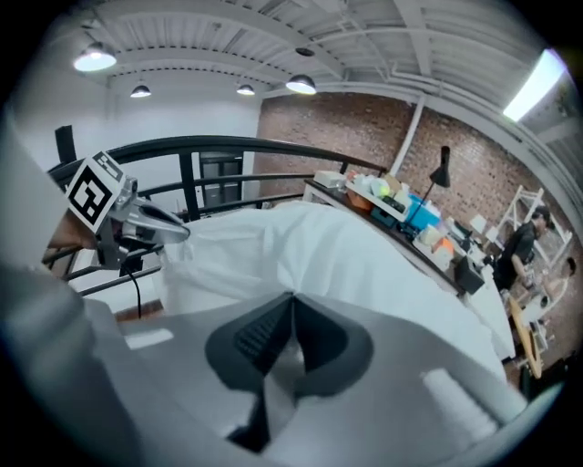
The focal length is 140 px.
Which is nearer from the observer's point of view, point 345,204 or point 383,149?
point 345,204

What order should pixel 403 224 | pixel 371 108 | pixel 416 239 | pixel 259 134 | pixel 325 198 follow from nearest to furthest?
pixel 416 239, pixel 403 224, pixel 325 198, pixel 371 108, pixel 259 134

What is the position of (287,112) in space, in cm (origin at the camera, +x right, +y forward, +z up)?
(-19.1, 368.2, 370.0)

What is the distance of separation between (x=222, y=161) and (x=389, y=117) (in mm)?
6036

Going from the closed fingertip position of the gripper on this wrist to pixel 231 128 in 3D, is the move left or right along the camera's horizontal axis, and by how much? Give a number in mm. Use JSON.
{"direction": "left", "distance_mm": 2391}

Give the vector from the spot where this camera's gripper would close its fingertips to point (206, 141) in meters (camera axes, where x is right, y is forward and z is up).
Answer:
(-0.398, 0.408, 0.449)

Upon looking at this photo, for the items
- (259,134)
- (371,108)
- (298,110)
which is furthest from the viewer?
(259,134)

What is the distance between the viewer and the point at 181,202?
4146 mm

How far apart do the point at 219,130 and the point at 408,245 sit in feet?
20.254

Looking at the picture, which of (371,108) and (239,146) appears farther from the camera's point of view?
(371,108)

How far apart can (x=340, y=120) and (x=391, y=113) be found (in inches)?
45.38

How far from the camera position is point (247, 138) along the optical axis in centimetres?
63.2

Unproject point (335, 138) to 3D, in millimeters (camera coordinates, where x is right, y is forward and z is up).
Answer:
(999, 2832, 2094)

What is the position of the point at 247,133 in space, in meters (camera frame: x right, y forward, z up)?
(-1.933, 4.961, 3.925)

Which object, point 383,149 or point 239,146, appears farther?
point 383,149

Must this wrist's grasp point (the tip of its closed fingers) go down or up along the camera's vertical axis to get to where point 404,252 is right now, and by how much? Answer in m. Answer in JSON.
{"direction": "down", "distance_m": 0.076}

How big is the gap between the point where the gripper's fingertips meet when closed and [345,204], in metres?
0.783

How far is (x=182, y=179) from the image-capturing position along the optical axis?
0.543m

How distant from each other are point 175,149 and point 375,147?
10.043 ft

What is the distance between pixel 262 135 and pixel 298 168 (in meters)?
2.641

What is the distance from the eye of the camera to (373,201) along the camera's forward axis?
0.653 metres

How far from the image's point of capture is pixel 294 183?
166.95 inches

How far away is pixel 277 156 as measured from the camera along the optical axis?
15.025 ft

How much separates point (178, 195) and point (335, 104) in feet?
18.140

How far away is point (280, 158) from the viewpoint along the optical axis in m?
4.495

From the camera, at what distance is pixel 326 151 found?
1039 millimetres

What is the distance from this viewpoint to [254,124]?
4.884 metres
